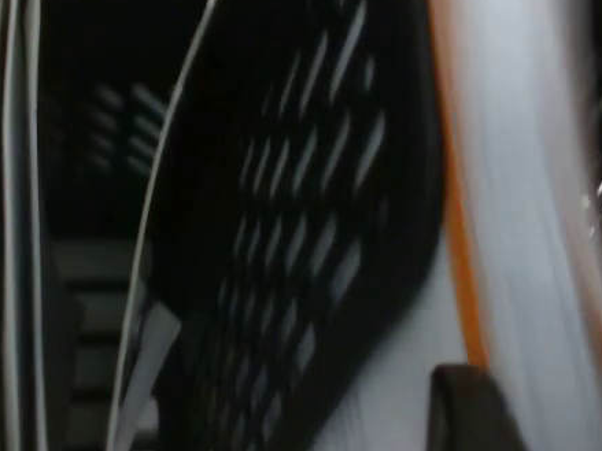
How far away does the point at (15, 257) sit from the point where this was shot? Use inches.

4.2 in

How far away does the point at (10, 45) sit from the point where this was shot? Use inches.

4.4 in

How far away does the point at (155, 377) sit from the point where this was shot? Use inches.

14.3 in

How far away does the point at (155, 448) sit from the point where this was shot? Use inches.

14.4 in

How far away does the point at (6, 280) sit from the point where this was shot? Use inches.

4.1 in

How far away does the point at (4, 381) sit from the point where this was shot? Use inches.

3.9 in

